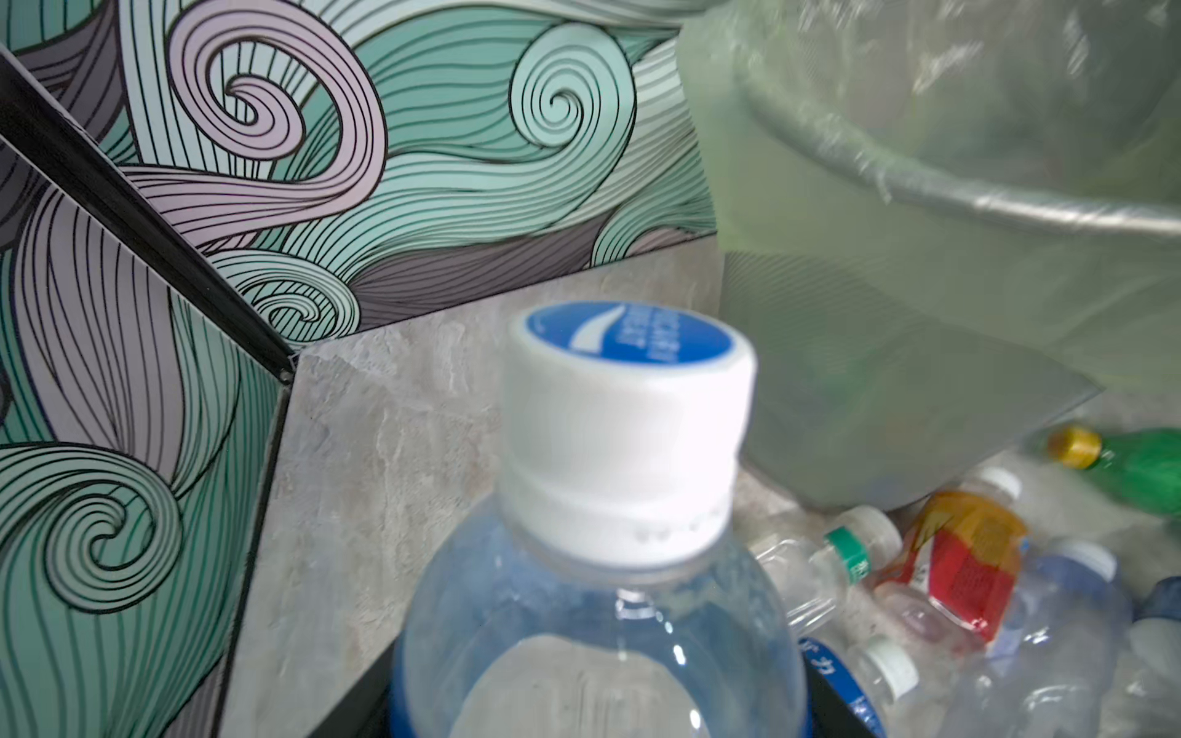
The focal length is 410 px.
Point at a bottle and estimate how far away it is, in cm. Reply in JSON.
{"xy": [945, 585], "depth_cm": 26.4}
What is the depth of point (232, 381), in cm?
48.0
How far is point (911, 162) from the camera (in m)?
0.157
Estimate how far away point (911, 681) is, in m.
0.273
